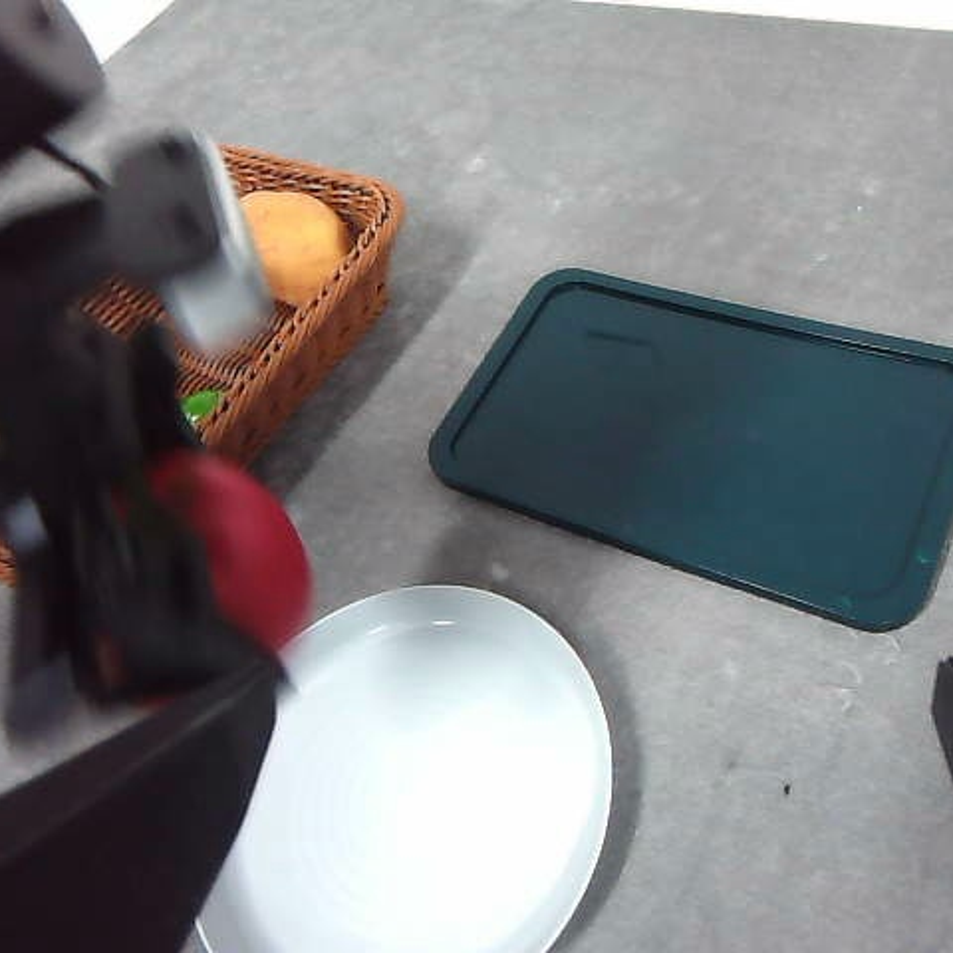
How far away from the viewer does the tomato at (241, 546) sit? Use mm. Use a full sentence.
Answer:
Looking through the camera, the tomato at (241, 546) is about 273 mm away.
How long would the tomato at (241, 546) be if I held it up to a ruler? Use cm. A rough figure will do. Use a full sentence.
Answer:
The longest measurement of the tomato at (241, 546) is around 7 cm.
